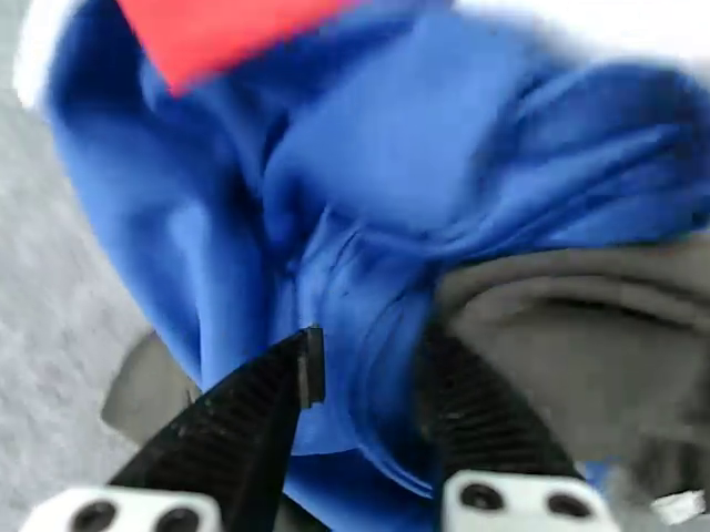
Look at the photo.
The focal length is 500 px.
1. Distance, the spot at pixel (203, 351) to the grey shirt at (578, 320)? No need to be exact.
About 0.10m.
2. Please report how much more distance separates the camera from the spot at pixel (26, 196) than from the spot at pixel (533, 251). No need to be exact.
About 0.04m.
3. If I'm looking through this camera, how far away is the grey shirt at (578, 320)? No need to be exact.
About 0.13m.
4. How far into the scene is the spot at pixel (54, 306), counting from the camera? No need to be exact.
About 0.18m.
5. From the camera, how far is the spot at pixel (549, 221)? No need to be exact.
About 0.13m.
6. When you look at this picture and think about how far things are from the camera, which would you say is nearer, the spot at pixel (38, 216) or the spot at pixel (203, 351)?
The spot at pixel (203, 351).
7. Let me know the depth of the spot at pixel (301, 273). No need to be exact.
About 0.15m.
